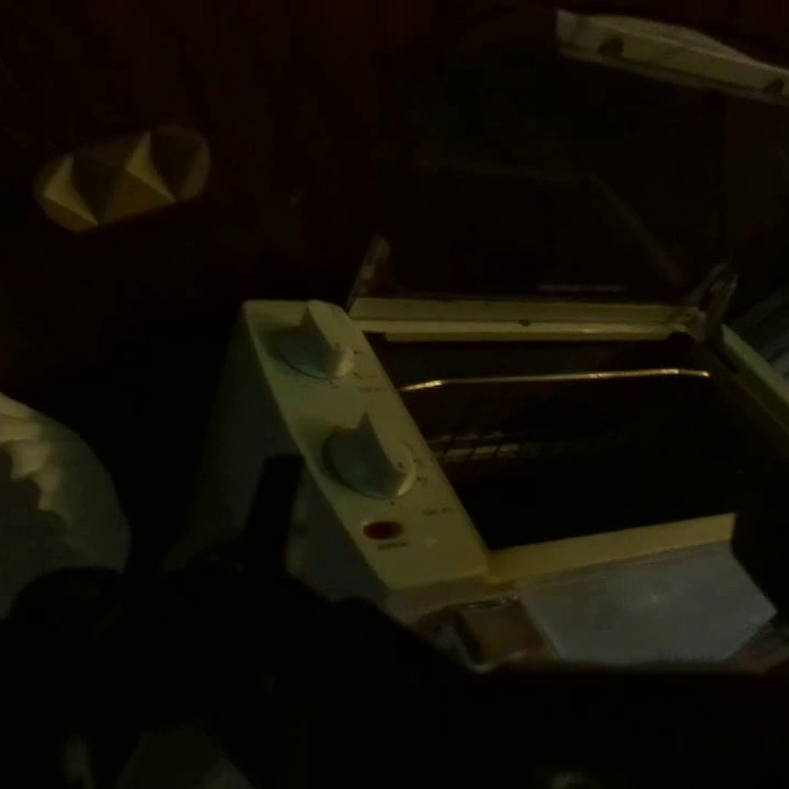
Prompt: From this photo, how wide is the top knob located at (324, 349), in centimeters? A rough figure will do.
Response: 3 cm, roughly.

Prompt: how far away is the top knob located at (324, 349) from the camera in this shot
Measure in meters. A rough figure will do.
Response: 0.39 m from the camera.

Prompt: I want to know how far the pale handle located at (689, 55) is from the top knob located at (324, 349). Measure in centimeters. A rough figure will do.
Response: Close to 22 cm.

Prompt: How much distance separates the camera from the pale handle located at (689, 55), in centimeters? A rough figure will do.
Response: Depth: 38 cm.

